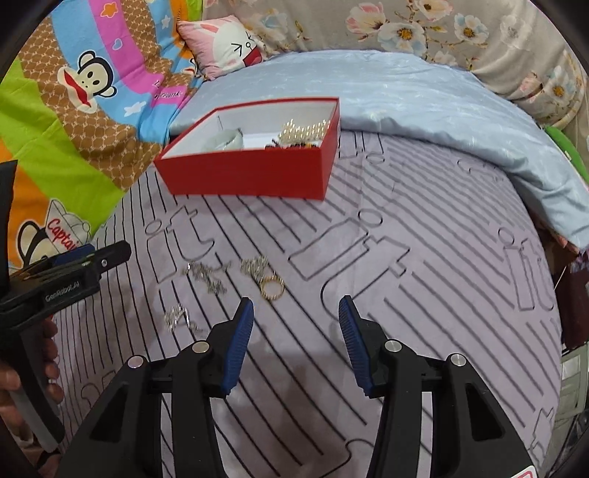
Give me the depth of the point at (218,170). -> I'd say 23.9 centimeters.
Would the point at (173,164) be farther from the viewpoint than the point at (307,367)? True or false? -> true
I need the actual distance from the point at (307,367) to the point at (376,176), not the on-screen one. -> I'd say 22.6 centimeters.
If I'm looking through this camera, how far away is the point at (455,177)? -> Its depth is about 24.7 centimeters.
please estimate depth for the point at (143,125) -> Roughly 40.9 centimeters from the viewpoint.
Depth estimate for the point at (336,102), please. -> Approximately 27.9 centimeters.
